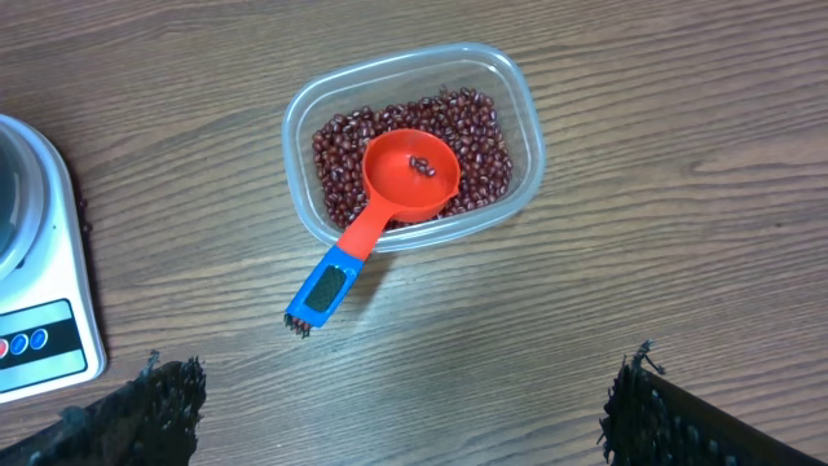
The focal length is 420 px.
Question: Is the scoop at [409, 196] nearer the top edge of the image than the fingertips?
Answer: yes

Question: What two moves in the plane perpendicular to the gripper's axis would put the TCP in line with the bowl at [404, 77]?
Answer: left: 6 millimetres / up: 48 millimetres

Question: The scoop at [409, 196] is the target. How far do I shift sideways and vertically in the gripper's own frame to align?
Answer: left: 2 millimetres / down: 23 millimetres

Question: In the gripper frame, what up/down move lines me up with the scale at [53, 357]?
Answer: down: 138 millimetres

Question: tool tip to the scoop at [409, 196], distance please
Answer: roughly 192 millimetres

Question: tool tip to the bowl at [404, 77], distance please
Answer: roughly 230 millimetres

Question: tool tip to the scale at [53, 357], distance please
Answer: roughly 337 millimetres

